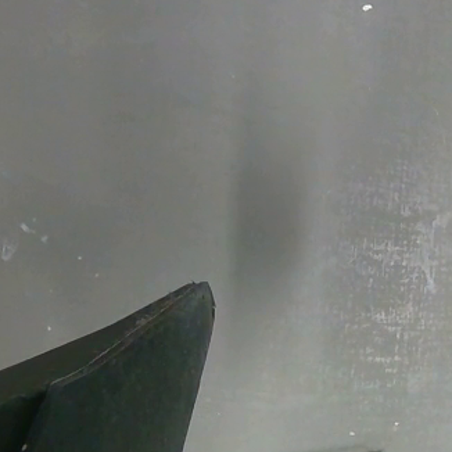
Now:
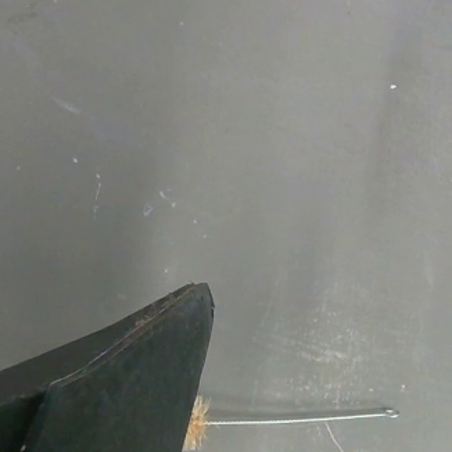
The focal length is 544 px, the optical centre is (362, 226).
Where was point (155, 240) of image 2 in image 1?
[28, 292]
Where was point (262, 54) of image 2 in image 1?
out of view
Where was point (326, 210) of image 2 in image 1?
[272, 212]
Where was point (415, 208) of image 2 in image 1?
[406, 190]
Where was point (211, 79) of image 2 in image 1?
[71, 45]
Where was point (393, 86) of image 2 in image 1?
[364, 8]
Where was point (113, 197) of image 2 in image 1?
out of view
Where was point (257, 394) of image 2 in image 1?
out of view
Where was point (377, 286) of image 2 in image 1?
[355, 304]
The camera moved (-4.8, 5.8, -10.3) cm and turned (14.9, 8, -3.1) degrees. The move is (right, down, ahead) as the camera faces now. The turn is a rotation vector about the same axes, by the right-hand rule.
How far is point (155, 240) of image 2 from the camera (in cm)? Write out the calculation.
Match in image 1: (28, 292)
Lens distortion: small
Without the rotation = (28, 292) rotated by (-14.9, -8, 3.1) degrees = (-125, 436)
Disparity in x = -125 - 155 = -280 px
Pixels from centre = -125 - 362 = -487 px
Depth = (focal length · move right - pixels from centre · move ahead) / disparity = (544 · (-4.8) - (-487) · (-10.3)) / (-280) = (-2611.2 - 5016.1) / (-280) = -7627.3 / (-280) = 27.2 cm
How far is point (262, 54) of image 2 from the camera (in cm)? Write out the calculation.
Match in image 1: out of view, so can't triangulate
Depth by eye ≈ 30.6 cm
